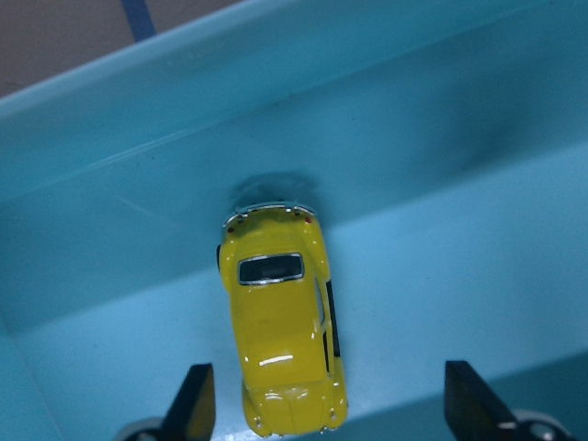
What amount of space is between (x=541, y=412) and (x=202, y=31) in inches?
9.07

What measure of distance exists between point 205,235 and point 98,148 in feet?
0.194

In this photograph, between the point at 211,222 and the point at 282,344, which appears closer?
the point at 282,344

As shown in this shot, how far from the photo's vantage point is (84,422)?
22.3 centimetres

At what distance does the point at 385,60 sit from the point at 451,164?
0.177 ft

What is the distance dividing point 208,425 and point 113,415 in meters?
0.110

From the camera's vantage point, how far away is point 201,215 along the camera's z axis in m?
0.201

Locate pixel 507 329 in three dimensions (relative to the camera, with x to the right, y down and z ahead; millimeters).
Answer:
(102, 52, 205)

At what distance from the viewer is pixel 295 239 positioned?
0.175 m

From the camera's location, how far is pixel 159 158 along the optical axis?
0.641ft

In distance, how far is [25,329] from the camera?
21.4 cm

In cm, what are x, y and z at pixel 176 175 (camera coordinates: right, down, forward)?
(-5.4, -2.1, 19.7)

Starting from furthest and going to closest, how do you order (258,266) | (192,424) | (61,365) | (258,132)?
1. (61,365)
2. (258,132)
3. (258,266)
4. (192,424)

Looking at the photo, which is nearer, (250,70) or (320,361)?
(250,70)

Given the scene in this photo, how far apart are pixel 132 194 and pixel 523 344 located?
0.198 metres

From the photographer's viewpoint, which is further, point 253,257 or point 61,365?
point 61,365

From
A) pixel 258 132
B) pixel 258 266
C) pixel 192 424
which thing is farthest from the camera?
pixel 258 132

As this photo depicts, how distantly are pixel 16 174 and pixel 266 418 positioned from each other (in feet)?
0.459

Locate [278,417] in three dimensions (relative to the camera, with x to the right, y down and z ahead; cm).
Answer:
(-0.7, 8.3, 18.1)

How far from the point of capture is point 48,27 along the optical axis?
0.623 ft

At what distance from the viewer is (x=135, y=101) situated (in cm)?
12.3

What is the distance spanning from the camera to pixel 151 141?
191 millimetres

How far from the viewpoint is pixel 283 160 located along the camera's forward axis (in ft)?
0.637
